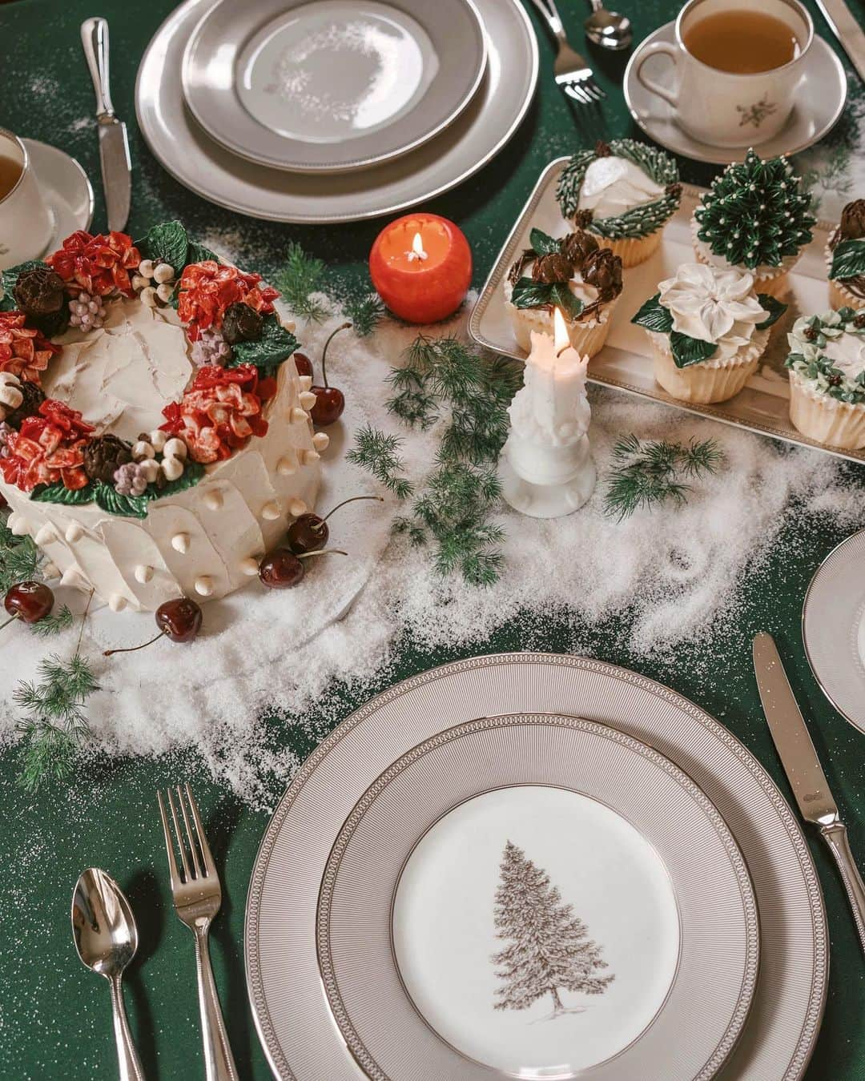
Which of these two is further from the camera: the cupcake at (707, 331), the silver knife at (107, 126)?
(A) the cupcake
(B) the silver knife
B
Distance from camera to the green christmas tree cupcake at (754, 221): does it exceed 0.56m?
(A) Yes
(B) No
A
